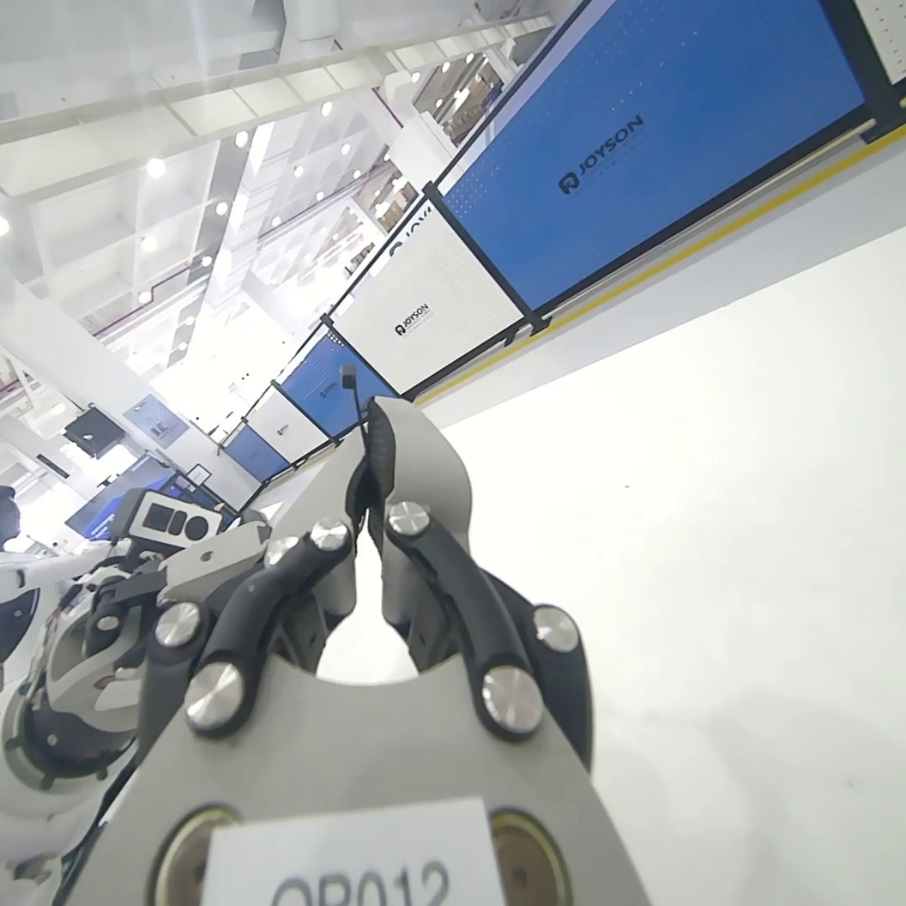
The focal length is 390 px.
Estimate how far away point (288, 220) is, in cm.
537.7
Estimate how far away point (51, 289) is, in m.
3.76
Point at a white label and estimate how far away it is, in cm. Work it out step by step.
Position in the image: (429, 854)
Edges: (209, 851), (492, 851)
Apparent size = 492 - 209 = 283 px
Physical size ≈ 3.3 cm
Distance from the camera = focal length · physical size / apparent size = 390 · 3.3 / 283 = 4.5 cm
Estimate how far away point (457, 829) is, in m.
0.05
